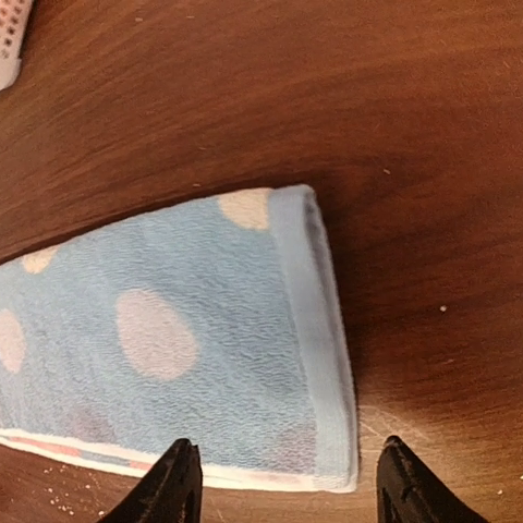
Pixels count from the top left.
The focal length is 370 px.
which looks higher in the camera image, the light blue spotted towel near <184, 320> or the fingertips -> the light blue spotted towel near <184, 320>
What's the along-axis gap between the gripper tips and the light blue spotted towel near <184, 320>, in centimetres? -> roughly 6.5 centimetres
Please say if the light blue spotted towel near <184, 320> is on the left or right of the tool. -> left
